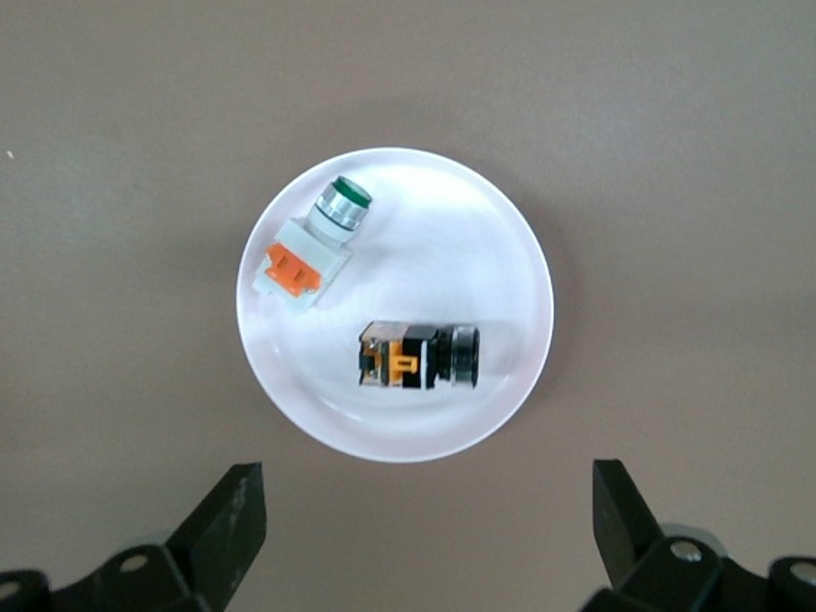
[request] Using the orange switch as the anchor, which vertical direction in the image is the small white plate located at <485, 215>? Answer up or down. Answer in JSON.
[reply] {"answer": "up"}
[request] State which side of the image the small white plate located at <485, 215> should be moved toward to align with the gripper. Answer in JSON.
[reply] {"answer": "left"}
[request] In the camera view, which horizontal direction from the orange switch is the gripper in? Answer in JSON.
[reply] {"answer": "right"}
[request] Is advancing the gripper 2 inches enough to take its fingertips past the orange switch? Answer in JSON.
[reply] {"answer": false}
